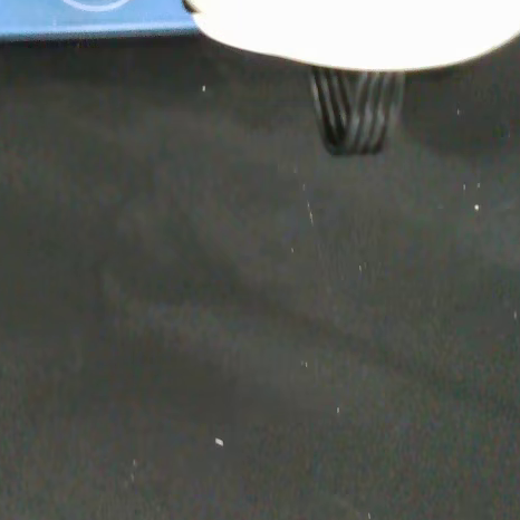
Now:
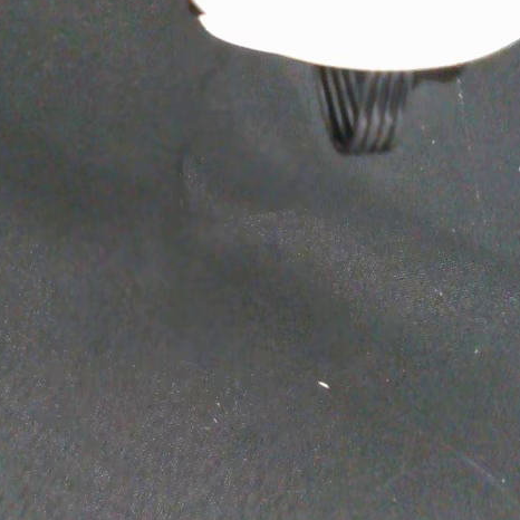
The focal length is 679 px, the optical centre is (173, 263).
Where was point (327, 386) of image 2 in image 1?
[222, 442]
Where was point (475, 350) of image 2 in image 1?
[337, 410]
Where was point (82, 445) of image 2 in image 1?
[21, 504]
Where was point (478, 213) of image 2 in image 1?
[330, 301]
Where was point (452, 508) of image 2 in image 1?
out of view
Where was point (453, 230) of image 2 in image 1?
[312, 315]
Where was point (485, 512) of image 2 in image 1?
out of view
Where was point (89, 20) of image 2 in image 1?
[26, 164]
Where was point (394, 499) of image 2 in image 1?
out of view
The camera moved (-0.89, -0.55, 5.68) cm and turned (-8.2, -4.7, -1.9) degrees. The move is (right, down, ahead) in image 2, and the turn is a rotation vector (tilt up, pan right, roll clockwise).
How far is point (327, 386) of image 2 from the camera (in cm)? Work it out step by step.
In image 1: (222, 442)
Lens distortion: small
Corrected for the turn = (222, 442) rotated by (8.2, 4.7, 1.9) degrees = (272, 345)
Shift in x = 272 - 327 = -55 px
Pixels from centre = 272 - 173 = 99 px
Depth = (focal length · move right - pixels from centre · move ahead) / shift = (679 · (-0.89) - 99 · 5.68) / (-55) = (-604.31 - 562.32) / (-55) = -1166.63 / (-55) = 21.2 cm
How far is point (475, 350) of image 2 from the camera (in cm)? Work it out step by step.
In image 1: (337, 410)
Lens distortion: small
Corrected for the turn = (337, 410) rotated by (8.2, 4.7, 1.9) degrees = (390, 319)
Shift in x = 390 - 475 = -85 px
Pixels from centre = 390 - 173 = 217 px
Depth = (focal length · move right - pixels from centre · move ahead) / shift = (679 · (-0.89) - 217 · 5.68) / (-85) = (-604.31 - 1232.56) / (-85) = -1836.87 / (-85) = 21.6 cm
